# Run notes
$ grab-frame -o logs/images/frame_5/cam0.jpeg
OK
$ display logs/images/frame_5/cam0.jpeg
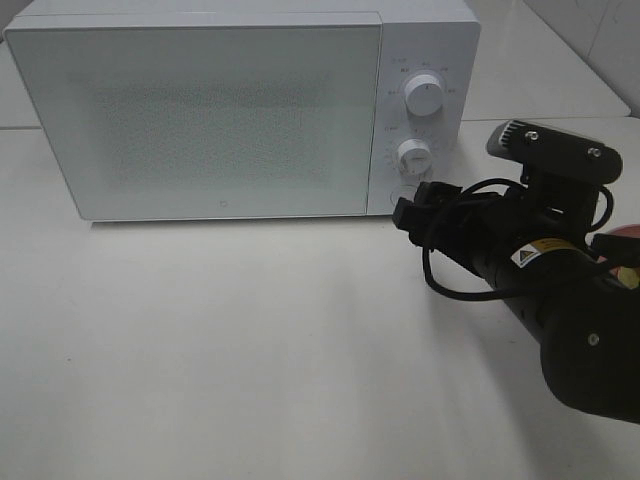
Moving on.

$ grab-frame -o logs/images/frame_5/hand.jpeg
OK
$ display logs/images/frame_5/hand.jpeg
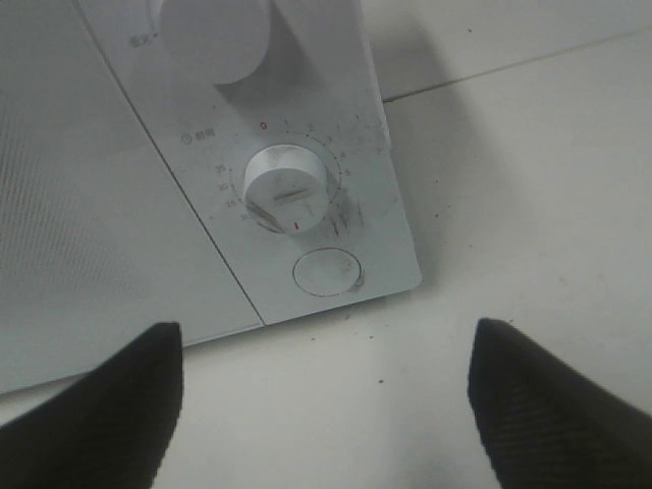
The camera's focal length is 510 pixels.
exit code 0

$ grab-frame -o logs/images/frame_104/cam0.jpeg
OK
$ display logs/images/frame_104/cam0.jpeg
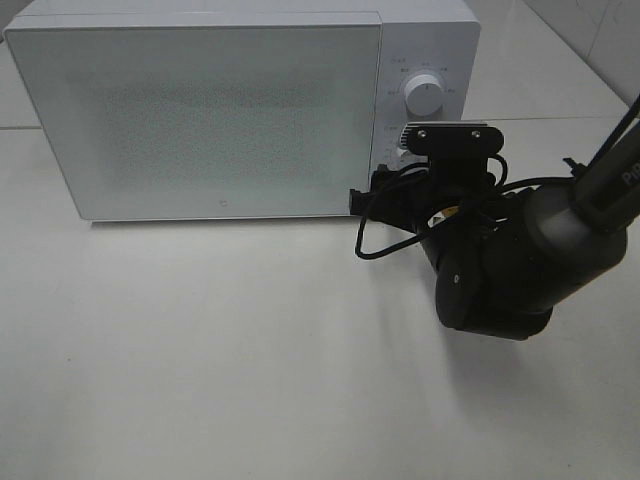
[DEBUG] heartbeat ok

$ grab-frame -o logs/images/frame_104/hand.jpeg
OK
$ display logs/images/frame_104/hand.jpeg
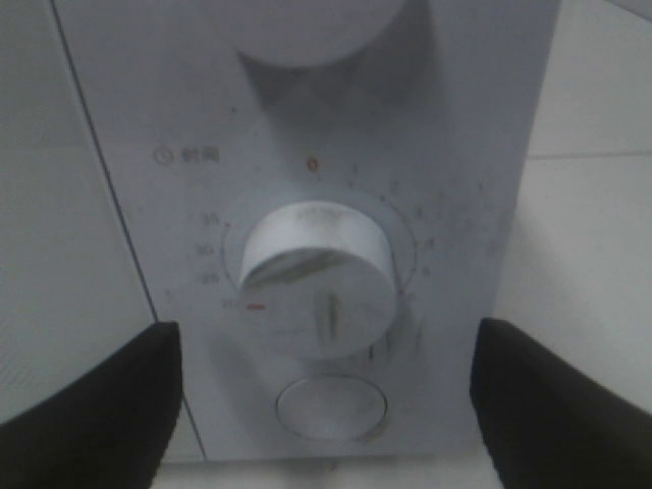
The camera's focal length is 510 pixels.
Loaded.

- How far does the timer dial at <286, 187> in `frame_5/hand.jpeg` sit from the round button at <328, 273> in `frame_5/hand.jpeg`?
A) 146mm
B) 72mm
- B) 72mm
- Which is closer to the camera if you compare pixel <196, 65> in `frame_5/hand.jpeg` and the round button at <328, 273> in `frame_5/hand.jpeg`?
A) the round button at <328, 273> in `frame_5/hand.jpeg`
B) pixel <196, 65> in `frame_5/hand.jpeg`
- B) pixel <196, 65> in `frame_5/hand.jpeg`
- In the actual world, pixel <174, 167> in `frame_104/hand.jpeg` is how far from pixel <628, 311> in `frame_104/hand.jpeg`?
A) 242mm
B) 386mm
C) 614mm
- A) 242mm
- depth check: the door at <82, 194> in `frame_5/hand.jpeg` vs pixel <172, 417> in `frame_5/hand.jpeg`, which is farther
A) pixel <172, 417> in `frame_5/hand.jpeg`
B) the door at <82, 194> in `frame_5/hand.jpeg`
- B) the door at <82, 194> in `frame_5/hand.jpeg`
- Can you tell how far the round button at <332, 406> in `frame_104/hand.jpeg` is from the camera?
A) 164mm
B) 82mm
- A) 164mm
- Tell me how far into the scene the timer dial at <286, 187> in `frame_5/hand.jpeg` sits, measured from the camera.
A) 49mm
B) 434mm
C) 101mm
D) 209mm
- D) 209mm
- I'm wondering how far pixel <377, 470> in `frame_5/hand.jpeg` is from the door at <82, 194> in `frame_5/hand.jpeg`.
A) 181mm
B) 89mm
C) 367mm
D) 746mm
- A) 181mm
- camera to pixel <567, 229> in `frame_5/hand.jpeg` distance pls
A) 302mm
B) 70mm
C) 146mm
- A) 302mm
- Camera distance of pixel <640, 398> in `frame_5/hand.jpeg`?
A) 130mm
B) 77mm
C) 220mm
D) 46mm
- C) 220mm
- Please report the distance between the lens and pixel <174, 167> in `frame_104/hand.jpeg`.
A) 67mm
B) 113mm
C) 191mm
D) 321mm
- B) 113mm
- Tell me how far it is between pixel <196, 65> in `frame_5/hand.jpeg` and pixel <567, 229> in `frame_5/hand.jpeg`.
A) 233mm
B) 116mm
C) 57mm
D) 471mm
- A) 233mm
